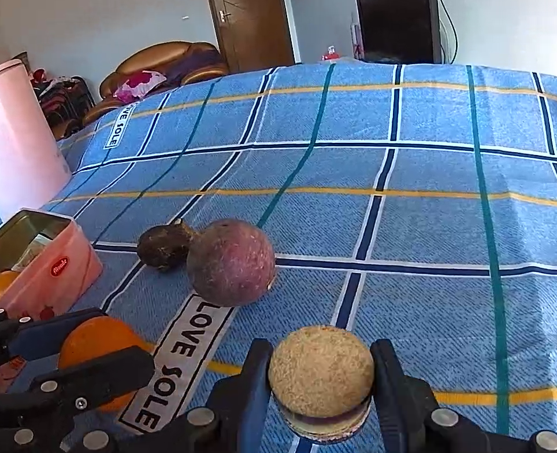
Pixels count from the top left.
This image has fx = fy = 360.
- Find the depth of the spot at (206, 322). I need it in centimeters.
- 19.1 cm
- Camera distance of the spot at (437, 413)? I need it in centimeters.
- 7.0 cm
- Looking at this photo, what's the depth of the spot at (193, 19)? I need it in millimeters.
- 3602 mm
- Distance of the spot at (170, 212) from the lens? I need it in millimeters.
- 299 mm
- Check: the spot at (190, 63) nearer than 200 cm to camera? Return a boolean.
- False
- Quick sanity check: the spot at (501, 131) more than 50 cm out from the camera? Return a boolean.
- False
